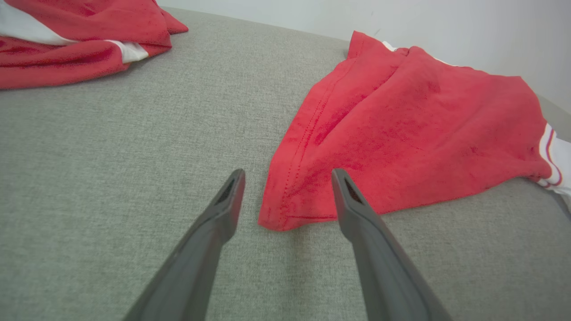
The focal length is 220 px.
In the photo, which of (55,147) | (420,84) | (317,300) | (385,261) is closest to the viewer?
(385,261)

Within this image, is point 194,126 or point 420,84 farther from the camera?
point 420,84

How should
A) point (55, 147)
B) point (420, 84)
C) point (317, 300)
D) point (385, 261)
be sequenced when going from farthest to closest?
point (420, 84)
point (55, 147)
point (317, 300)
point (385, 261)

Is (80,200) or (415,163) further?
(415,163)

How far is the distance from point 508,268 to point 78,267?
0.839 ft

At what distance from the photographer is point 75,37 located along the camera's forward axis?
158 mm

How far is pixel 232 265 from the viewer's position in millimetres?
110

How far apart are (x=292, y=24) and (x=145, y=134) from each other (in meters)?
0.49

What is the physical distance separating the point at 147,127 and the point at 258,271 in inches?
4.69

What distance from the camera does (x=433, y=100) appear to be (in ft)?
0.73

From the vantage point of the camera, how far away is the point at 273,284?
0.11 metres

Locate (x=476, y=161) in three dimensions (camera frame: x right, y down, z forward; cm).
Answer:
(16.4, 0.6, 17.6)

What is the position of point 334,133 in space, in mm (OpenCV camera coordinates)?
(38, -16, 157)

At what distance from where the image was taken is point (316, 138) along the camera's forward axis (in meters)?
0.16

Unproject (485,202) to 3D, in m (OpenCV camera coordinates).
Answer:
(0.158, 0.037, 0.162)

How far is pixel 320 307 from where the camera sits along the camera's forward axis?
10.7cm

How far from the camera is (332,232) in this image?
0.13m

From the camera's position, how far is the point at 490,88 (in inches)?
9.80

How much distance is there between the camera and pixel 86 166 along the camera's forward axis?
0.415 feet

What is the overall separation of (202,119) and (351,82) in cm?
13.8

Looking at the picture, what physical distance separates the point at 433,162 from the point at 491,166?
66 millimetres

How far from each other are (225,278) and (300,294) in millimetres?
39

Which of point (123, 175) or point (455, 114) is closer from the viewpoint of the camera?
point (123, 175)
